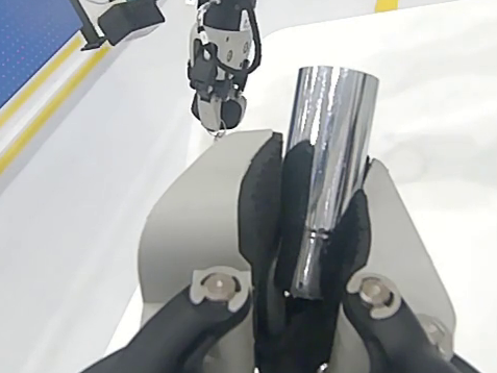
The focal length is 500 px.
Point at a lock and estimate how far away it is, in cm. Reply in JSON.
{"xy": [329, 169], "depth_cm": 11.5}
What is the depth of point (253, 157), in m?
0.116
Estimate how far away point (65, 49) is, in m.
2.955
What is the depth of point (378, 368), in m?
0.083
